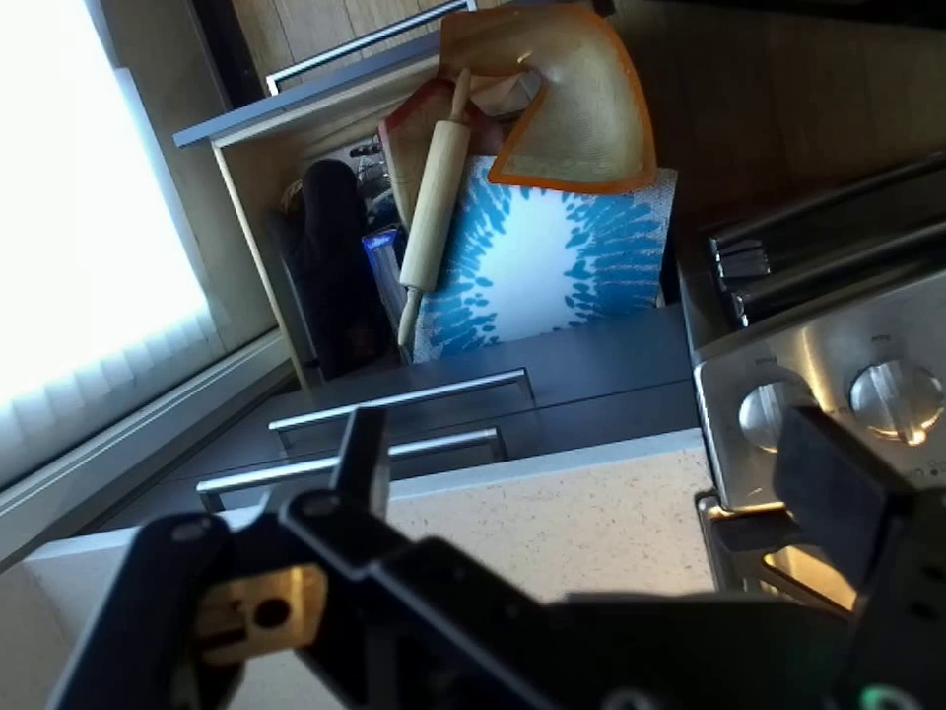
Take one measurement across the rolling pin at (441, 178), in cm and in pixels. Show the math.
Actual size: about 46.9 cm
Edges: (400, 352), (467, 70)
Apparent size = sqrt((467 - 400)^2 + (352 - 70)^2) = 290 px
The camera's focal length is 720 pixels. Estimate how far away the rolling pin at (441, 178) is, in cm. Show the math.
Distance from the camera = focal length * actual size / apparent size = 720 * 46.9 / 290 = 116.4 cm
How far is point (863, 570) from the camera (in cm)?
12.9
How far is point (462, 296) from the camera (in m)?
1.15
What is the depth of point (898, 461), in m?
0.46
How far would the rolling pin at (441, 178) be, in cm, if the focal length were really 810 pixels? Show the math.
Distance from the camera = focal length * actual size / apparent size = 810 * 46.9 / 290 = 131.0 cm
